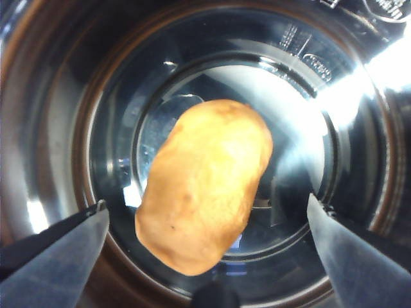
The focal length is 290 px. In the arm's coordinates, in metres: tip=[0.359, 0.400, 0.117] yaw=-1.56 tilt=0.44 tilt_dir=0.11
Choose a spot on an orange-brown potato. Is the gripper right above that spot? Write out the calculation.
Orange-brown potato: pixel (206, 185)
Spot straight below the gripper: (210, 209)
Offset right in the picture ≈ -0.002 m
Offset up in the picture ≈ 0.011 m
Picture right, in the arm's axes = (cos(yaw), sin(yaw)) = (cos(-1.56), sin(-1.56)) = (0.011, -1.000)
Picture up, in the arm's axes = (-sin(yaw), cos(yaw)) = (1.000, 0.011)
Move = offset right × picture right + offset up × picture up = -0.002 × (0.011, -1.000) + 0.011 × (1.000, 0.011) = (0.011, 0.002) m
Goal = tip + move = (0.359, 0.400) + (0.011, 0.002) = (0.370, 0.402) m
Length of the move = √(0.011² + 0.002²) = 0.011 m
Lined up (within 0.02 m)? 0.011 < 0.02, so yes
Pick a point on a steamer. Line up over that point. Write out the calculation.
Steamer: pixel (58, 128)
Spot straight below the gripper: (210, 209)
Offset right in the picture ≈ -0.087 m
Offset up in the picture ≈ 0.040 m
Picture right, in the arm's axes = (cos(yaw), sin(yaw)) = (cos(-1.56), sin(-1.56)) = (0.011, -1.000)
Picture up, in the arm's axes = (-sin(yaw), cos(yaw)) = (1.000, 0.011)
Move = offset right × picture right + offset up × picture up = -0.087 × (0.011, -1.000) + 0.040 × (1.000, 0.011) = (0.039, 0.087) m
Goal = tip + move = (0.359, 0.400) + (0.039, 0.087) = (0.398, 0.487) m
Length of the move = √(0.039² + 0.087²) = 0.095 m
Lined up before the move (within 0.02 m)? 0.095 ≥ 0.02, so no
